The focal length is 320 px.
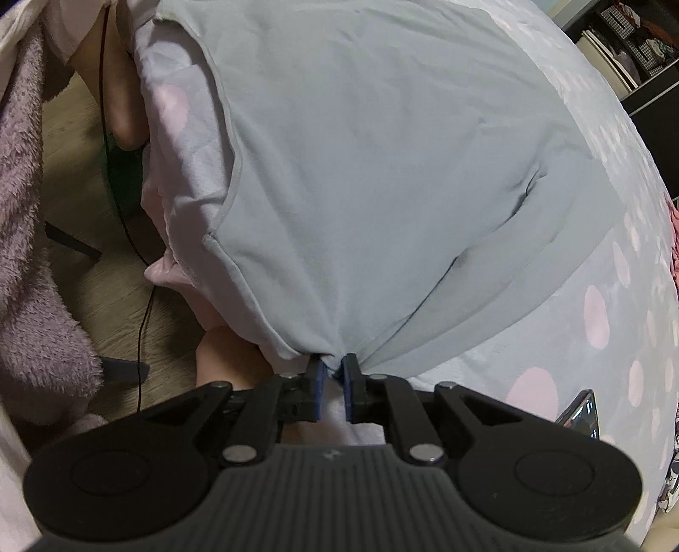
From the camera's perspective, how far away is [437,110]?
23.4 centimetres

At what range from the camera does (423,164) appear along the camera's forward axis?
0.683 feet

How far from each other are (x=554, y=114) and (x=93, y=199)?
924 mm

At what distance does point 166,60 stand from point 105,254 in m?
0.523

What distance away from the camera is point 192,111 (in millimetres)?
181

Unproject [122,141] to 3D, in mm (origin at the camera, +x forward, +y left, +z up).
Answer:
(304, 268, 182)

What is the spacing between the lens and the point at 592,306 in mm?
255

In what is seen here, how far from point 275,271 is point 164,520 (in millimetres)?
122

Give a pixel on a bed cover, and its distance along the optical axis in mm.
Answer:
[594, 323], 252 mm

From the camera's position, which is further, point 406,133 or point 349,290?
point 406,133

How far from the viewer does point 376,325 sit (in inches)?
7.01

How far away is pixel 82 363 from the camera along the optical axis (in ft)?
0.865

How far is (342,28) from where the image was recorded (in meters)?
0.229

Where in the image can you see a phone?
[582,410]

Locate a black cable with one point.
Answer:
(128, 237)

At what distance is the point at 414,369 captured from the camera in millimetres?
178

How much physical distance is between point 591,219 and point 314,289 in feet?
1.218

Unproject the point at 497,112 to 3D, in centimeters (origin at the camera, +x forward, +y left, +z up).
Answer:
(27.1, -17.3, 18.5)

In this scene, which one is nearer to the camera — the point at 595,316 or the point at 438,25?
the point at 595,316

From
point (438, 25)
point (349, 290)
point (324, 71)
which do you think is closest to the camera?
point (349, 290)
